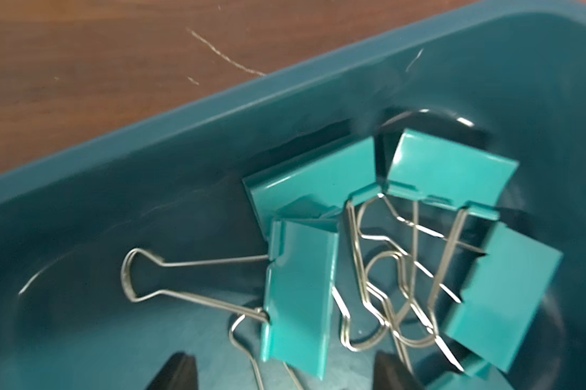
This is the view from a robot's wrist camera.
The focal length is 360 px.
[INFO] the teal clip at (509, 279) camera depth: 148 mm
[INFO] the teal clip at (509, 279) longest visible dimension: 50 mm
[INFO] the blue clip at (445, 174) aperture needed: 25 mm
